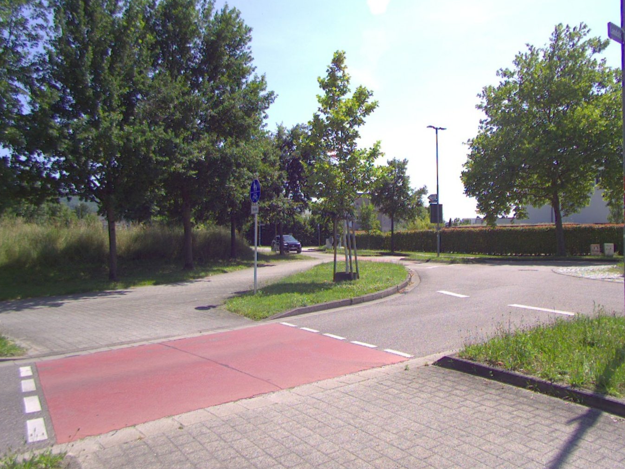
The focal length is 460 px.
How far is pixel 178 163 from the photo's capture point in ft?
57.2

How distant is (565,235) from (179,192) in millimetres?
33521

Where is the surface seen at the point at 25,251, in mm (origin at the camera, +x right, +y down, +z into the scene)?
(-11961, 700, 18718)

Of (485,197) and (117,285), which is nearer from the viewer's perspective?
(117,285)

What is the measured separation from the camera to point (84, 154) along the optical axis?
14464mm

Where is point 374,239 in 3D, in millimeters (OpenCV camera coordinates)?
(7138, 576, 52896)

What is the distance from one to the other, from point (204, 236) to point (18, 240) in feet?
35.1

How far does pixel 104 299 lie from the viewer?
12.0 metres

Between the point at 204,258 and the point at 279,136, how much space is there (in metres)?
11.3

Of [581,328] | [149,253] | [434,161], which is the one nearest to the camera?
[581,328]

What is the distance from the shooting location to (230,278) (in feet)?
53.6

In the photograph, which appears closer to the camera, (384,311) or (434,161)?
(384,311)

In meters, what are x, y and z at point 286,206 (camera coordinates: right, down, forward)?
(-1.60, -1.61, 27.38)

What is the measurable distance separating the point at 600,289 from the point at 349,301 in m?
6.47

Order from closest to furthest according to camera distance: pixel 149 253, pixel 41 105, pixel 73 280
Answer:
1. pixel 41 105
2. pixel 73 280
3. pixel 149 253

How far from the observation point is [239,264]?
23.7 m

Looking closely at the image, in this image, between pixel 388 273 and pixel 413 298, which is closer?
pixel 413 298

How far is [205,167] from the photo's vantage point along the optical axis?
1992 cm

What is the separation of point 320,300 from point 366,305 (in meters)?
1.02

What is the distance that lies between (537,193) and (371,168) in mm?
23456

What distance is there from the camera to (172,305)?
1031 centimetres

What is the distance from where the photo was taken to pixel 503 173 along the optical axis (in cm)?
2956

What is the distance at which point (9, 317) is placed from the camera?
946cm
